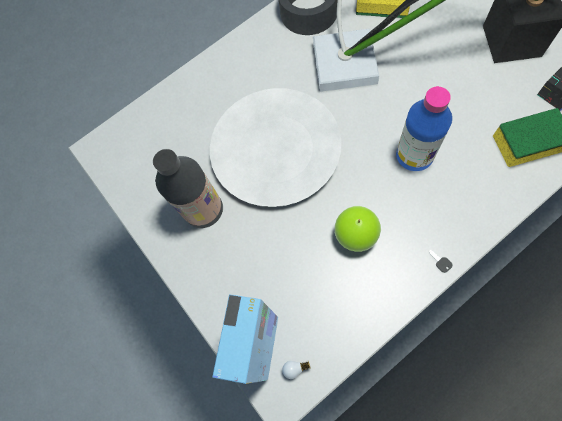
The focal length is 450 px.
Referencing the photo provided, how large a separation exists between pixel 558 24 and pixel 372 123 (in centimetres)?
30.1

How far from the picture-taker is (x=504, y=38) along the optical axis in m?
0.694

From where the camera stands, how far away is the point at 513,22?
0.660 metres

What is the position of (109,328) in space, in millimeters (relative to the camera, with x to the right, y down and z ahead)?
(-584, 402, 1520)

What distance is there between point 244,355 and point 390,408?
0.481 metres

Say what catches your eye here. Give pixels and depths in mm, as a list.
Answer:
- bulb (294, 368): 592 mm
- bottle (187, 189): 574 mm
- key (442, 262): 637 mm

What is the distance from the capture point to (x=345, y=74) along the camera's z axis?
73.3 cm

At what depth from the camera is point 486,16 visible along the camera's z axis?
0.774 m

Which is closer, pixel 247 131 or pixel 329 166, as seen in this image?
pixel 329 166

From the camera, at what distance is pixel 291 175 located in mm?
706

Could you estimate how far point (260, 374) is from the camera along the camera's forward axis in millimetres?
541

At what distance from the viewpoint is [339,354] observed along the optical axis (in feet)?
2.011

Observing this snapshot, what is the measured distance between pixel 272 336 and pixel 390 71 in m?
0.475

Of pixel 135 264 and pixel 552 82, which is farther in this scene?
pixel 135 264

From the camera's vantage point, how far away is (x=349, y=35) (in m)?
0.759

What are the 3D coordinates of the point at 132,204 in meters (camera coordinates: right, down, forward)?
(-0.240, -0.010, 0.722)

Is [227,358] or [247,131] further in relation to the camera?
[247,131]

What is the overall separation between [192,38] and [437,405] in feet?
5.754
